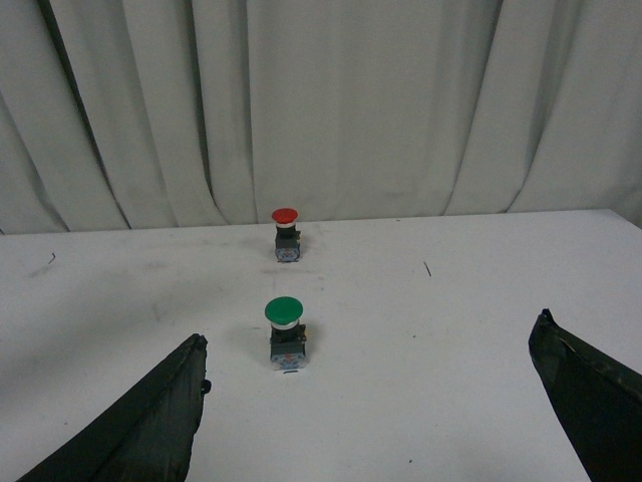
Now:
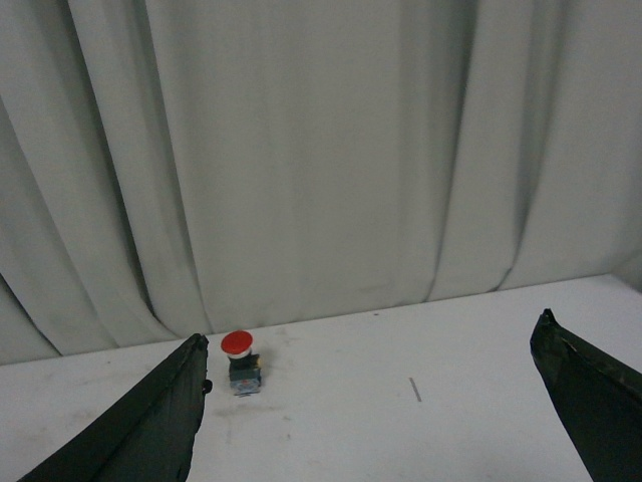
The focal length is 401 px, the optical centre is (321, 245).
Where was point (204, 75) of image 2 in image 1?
out of view
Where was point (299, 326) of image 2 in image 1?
[331, 223]
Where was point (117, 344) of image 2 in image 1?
[177, 224]
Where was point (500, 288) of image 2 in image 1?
[509, 210]
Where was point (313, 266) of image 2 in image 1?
[350, 167]
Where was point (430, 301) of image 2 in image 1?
[447, 215]
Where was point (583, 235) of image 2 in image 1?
[588, 166]
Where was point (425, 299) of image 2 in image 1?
[443, 212]
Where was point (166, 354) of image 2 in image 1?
[218, 233]
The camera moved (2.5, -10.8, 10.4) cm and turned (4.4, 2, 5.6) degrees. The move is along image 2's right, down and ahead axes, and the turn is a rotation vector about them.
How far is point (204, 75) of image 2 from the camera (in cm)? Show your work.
Same point in image 1: out of view, so can't triangulate
Depth by eye ≈ 40.7 cm
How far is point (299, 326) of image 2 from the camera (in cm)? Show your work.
Same point in image 1: (331, 223)
Lens distortion: small
Without the rotation = (331, 223) rotated by (-4.4, -2, -5.6) degrees = (316, 254)
Parallax in y = 254 - 326 = -72 px
Pixels from centre = 254 - 245 = 9 px
Depth = (focal length × move down - pixels from centre × move ahead) / parallax = (401 × (-10.8) - 9 × 10.4) / (-72) = (-4330.8 - 93.6) / (-72) = -4424.4 / (-72) = 61.4 cm
